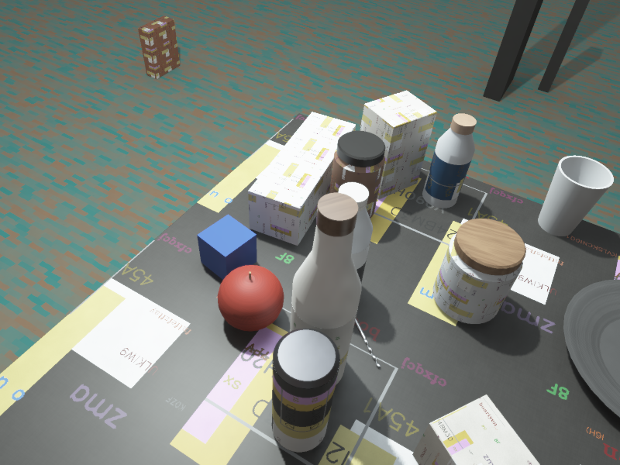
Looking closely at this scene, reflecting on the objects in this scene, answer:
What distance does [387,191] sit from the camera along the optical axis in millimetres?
721

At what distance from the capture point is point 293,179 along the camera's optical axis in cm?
63.8

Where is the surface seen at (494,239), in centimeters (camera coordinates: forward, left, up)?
(53.3, -19.8, -0.8)

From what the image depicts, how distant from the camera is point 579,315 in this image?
22.84 inches

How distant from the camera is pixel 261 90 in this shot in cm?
256.4

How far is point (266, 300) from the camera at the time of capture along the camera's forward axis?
20.37 inches

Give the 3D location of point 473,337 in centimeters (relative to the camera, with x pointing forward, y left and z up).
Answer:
(56.8, -18.7, -12.0)

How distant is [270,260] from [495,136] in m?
2.07

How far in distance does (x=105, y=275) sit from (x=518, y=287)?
4.662 ft

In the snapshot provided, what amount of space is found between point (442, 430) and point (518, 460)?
0.203 ft

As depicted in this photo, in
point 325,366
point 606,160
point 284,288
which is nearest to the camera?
point 325,366

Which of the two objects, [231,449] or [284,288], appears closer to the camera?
[231,449]

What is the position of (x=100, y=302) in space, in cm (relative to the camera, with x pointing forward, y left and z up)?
(57.1, 24.0, -8.0)

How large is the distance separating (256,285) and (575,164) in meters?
0.46

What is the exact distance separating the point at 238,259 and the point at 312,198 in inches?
5.00

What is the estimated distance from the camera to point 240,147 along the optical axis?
2215 millimetres

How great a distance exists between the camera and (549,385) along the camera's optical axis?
53.2 cm

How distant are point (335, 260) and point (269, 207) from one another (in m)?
0.25

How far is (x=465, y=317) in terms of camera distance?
56.7 cm

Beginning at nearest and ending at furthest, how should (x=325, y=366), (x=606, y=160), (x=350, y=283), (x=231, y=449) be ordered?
1. (x=325, y=366)
2. (x=350, y=283)
3. (x=231, y=449)
4. (x=606, y=160)

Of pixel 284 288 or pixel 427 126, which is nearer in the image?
pixel 284 288

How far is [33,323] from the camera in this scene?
1533 millimetres
